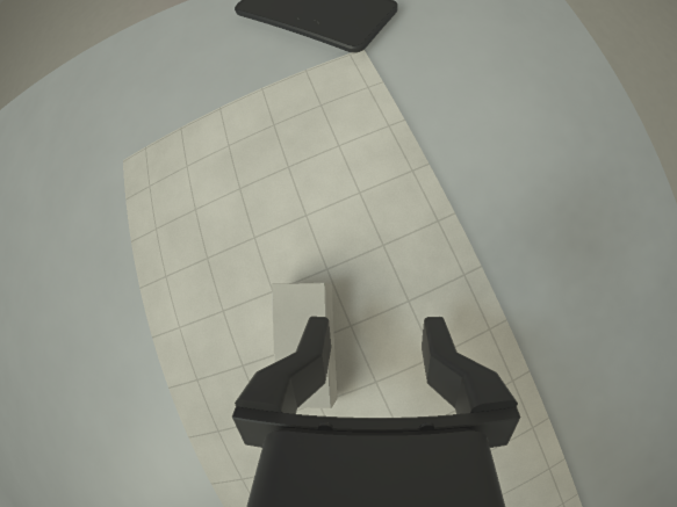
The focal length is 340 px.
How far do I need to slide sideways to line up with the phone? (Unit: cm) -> left by 5
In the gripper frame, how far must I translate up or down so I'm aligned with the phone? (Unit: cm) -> up by 19
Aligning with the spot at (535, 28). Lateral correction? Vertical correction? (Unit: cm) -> right by 15 / up by 18
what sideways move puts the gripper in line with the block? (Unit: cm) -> left by 5
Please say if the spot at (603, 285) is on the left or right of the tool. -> right
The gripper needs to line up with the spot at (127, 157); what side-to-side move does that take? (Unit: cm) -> left by 22
